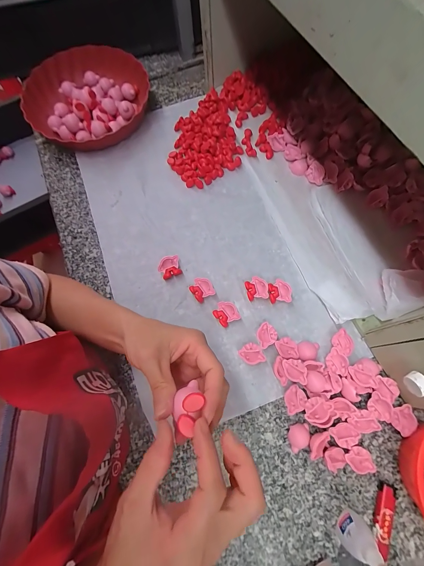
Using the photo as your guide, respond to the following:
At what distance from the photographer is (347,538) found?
0.922ft

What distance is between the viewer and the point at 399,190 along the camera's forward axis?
0.406 m

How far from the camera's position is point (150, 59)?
0.597 metres

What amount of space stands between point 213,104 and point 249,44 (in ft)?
0.430

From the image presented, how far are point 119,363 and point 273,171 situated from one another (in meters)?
0.414

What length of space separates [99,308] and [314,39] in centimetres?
35.1

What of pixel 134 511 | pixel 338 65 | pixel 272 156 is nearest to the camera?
pixel 134 511

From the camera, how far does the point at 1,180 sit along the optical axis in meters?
0.832

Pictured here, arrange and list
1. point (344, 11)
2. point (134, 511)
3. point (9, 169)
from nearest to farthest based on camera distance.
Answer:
point (134, 511)
point (344, 11)
point (9, 169)

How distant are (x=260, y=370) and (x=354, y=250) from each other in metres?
0.236

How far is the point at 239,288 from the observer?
0.407m

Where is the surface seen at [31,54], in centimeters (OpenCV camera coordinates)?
(-36.7, -46.6, 51.5)

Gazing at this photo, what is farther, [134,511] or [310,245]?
[310,245]

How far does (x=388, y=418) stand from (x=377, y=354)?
0.080 metres

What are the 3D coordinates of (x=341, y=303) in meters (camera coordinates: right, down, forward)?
(0.194, 0.031, 0.377)

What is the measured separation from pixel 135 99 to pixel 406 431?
29.14 inches

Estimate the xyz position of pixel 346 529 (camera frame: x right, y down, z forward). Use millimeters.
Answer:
(153, 282, 289)

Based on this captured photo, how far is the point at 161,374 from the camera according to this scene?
212 mm

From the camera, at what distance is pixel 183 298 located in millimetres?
406

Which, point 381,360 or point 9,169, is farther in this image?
point 9,169

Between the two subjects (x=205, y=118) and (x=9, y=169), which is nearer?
(x=205, y=118)

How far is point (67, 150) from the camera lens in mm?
512

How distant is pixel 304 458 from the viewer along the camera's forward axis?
33.1 centimetres
